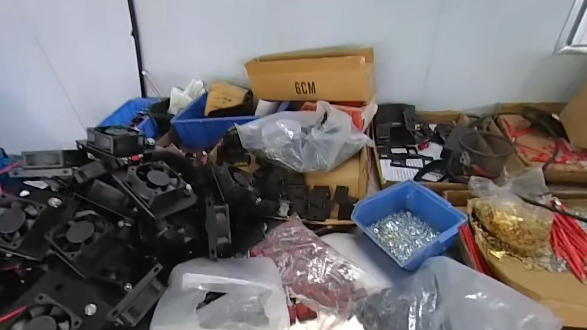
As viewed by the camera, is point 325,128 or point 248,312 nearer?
point 248,312

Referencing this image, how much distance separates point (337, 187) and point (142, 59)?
0.739 m

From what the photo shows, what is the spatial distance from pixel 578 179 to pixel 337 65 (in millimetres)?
523

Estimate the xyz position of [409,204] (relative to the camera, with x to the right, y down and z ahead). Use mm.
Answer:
(215, 73, 566)

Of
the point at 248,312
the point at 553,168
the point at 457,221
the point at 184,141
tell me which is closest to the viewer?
the point at 248,312

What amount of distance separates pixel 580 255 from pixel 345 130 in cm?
38.8

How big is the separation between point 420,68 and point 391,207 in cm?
42.1

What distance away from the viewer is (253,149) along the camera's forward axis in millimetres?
576

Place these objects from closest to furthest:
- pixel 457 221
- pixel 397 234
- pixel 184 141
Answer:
pixel 457 221, pixel 397 234, pixel 184 141

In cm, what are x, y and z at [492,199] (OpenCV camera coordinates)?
(32.4, 5.6, 49.6)

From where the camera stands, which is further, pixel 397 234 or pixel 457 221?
pixel 397 234

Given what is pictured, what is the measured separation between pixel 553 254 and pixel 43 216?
0.725 m

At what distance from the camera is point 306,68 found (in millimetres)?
712

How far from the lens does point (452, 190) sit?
55.0 cm

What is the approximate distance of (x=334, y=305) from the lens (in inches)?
16.57

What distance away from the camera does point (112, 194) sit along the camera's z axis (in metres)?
0.427

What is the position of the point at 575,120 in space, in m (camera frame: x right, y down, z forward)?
(0.626, -0.098, 0.677)

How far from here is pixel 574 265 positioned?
1.430ft

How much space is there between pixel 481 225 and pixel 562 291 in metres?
0.131

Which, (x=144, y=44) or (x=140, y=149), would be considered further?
(x=144, y=44)

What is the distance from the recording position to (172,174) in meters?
0.456

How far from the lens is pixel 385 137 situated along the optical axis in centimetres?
75.4

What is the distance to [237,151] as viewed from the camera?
66.4 centimetres
